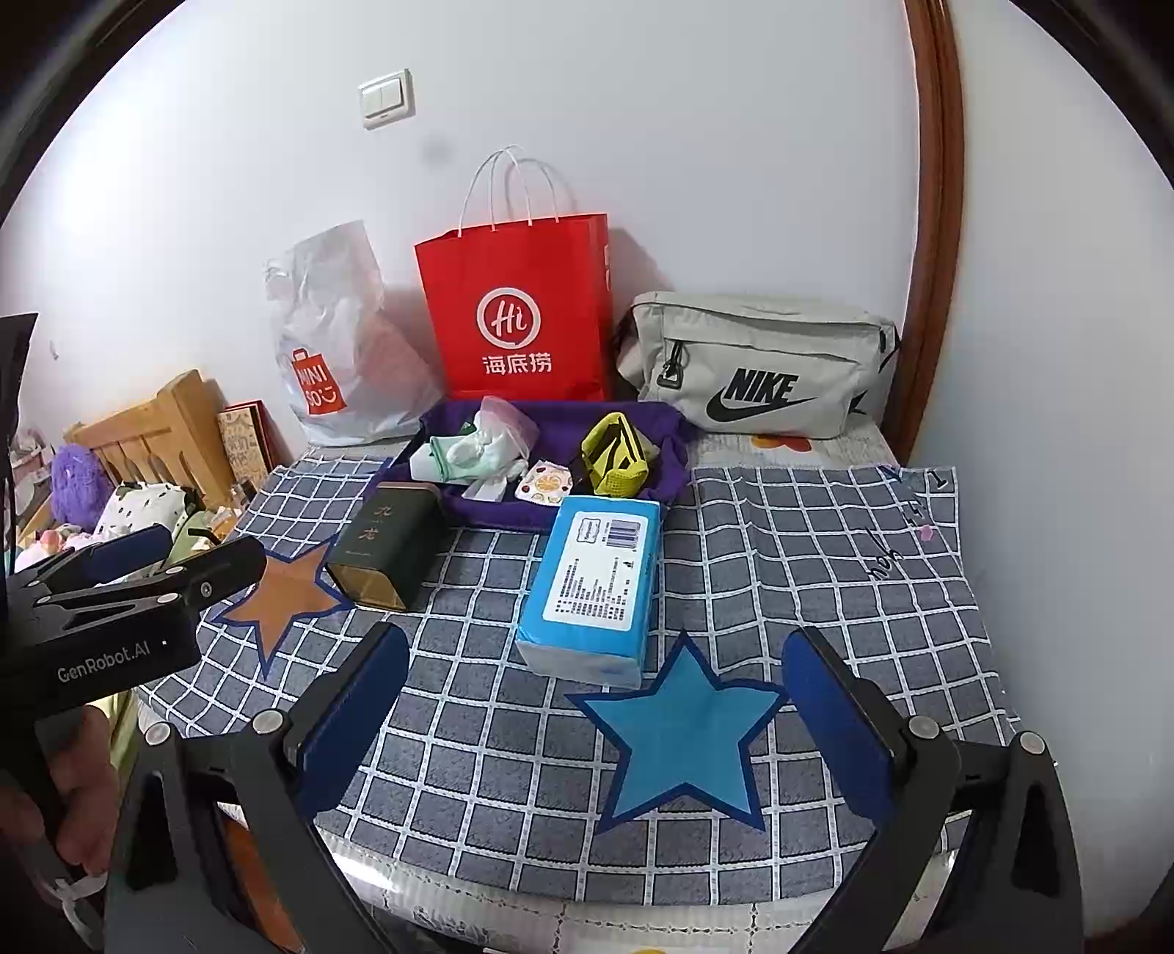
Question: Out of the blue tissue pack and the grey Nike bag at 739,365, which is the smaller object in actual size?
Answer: blue tissue pack

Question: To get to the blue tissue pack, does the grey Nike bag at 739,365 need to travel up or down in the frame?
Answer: down

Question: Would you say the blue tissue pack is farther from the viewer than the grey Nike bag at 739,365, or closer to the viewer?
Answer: closer

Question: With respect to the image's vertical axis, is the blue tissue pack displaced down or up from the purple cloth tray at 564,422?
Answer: down

